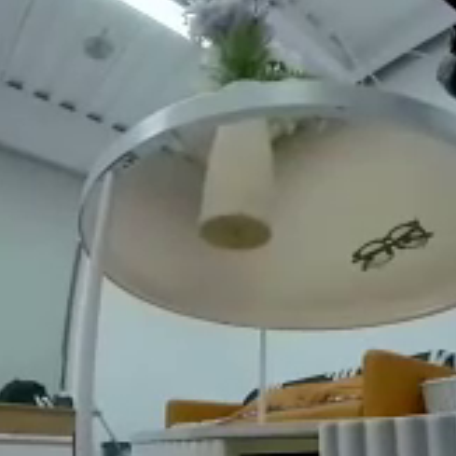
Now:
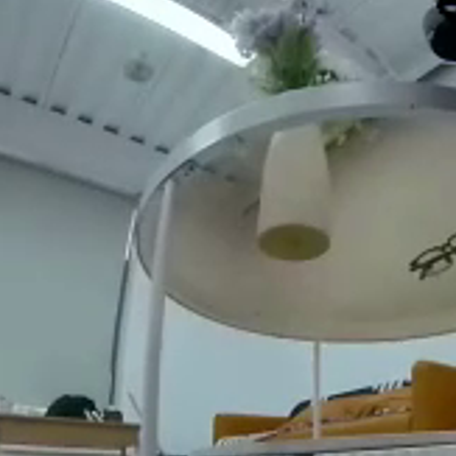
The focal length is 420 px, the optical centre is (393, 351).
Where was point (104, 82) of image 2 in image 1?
[63, 58]
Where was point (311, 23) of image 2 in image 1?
[263, 15]
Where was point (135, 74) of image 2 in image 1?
[94, 50]
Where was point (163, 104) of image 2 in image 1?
[121, 82]
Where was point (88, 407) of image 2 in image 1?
[38, 392]
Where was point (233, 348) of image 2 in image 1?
[187, 333]
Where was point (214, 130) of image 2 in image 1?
[158, 121]
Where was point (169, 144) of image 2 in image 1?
[126, 123]
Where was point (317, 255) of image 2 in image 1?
[259, 245]
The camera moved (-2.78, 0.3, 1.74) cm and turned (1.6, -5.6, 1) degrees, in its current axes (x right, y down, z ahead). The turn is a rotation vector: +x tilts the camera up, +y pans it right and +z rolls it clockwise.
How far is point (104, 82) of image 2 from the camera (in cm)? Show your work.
Match in image 1: (63, 58)
Lens distortion: too large to triangulate
Depth by eye ≈ 257.5 cm
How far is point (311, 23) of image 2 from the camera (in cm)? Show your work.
Match in image 1: (263, 15)
Lens distortion: too large to triangulate
Depth by eye ≈ 50.2 cm
